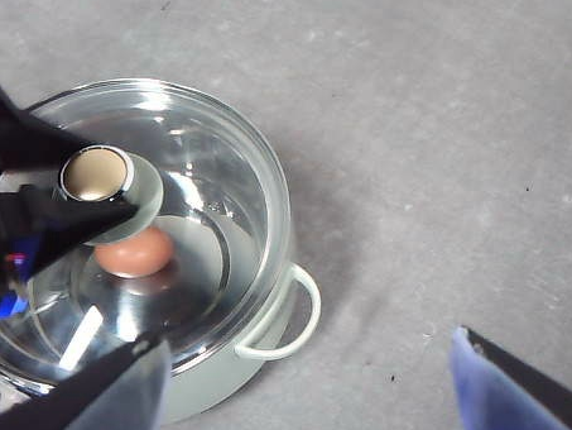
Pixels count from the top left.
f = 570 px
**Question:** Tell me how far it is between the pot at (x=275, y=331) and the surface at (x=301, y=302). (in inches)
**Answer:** Close to 3.5 inches.

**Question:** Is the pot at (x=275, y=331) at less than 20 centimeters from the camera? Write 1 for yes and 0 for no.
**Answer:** 0

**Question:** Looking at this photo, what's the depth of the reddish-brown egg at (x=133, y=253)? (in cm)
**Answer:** That's 44.9 centimeters.

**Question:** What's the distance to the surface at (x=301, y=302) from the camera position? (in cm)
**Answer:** It's about 51.0 centimeters away.

